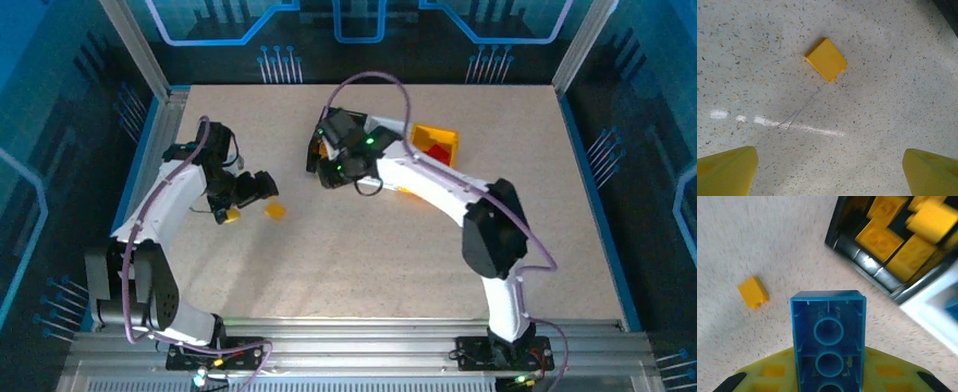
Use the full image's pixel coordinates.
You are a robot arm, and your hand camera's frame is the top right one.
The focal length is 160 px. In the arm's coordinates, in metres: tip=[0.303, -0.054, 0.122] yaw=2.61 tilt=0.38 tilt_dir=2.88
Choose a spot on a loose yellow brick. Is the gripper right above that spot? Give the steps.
Loose yellow brick: at (826, 59)
Spot straight below the gripper: (796, 94)
Error right in the picture ≈ 0.033 m
Error up in the picture ≈ 0.042 m
Picture right, in the arm's axes = (cos(yaw), sin(yaw)) = (cos(2.61), sin(2.61)) = (-0.862, 0.507)
Picture up, in the arm's axes = (-sin(yaw), cos(yaw)) = (-0.507, -0.862)
Move = error right * picture right + error up * picture up = 0.033 * (-0.862, 0.507) + 0.042 * (-0.507, -0.862) = (-0.050, -0.019) m
Target = tip + move = (0.303, -0.054) + (-0.050, -0.019) = (0.253, -0.073) m
Length of the move = sqrt((-0.050)^2 + (-0.019)^2) = 0.053 m
Lined up (within 0.02 m)? 0.053 >= 0.02, so no
